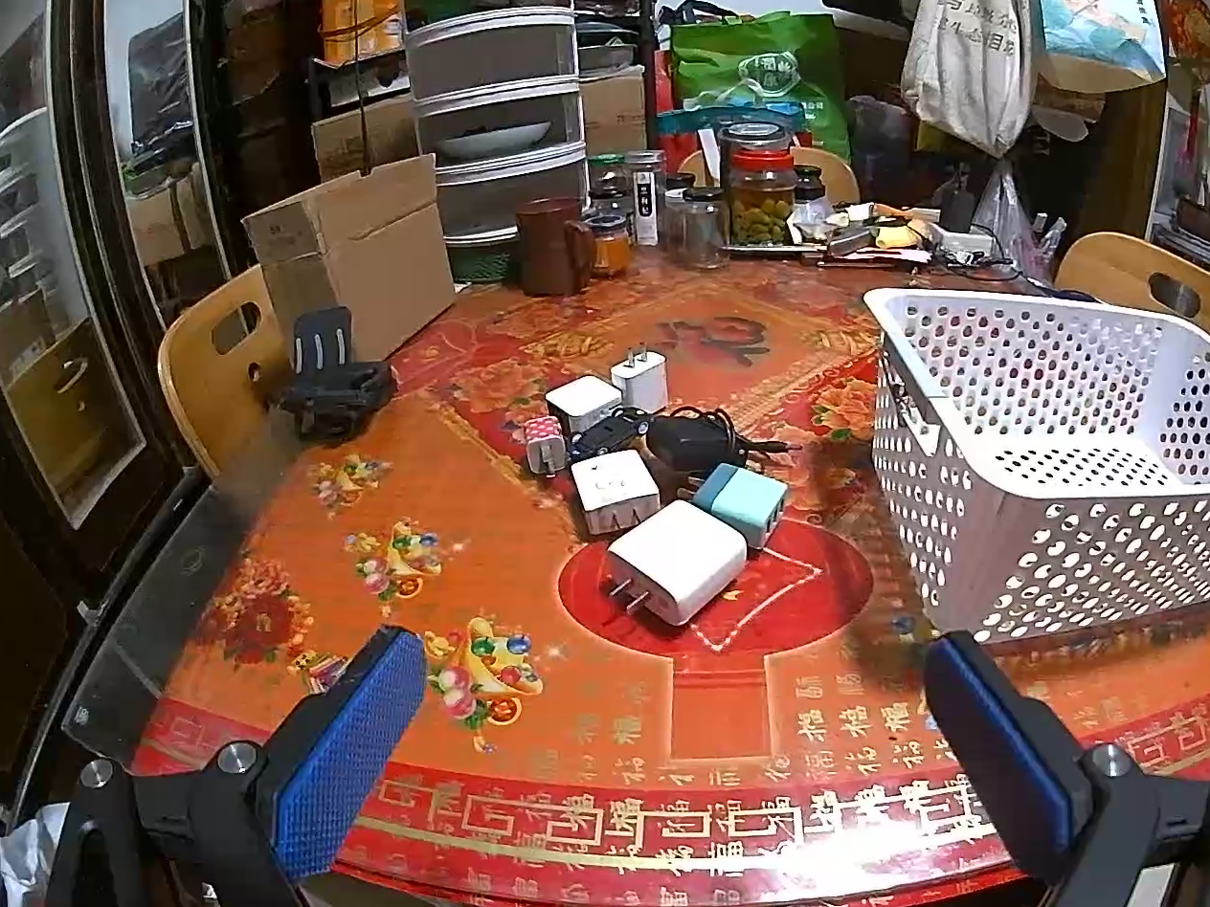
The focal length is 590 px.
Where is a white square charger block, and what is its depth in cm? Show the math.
Location: (683, 555)
Endpoints: (643, 522), (711, 599)
Apparent size = √((711 - 643)² + (599 - 522)²) = 103 px
Real size ≈ 6.2 cm
Depth = focal length · real size / apparent size = 590 · 6.2 / 103 = 35.5 cm
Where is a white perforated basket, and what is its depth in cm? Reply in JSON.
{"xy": [1071, 474], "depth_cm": 41.2}
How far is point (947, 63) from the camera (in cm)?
84.7
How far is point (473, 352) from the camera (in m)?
0.663
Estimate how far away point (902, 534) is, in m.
0.375
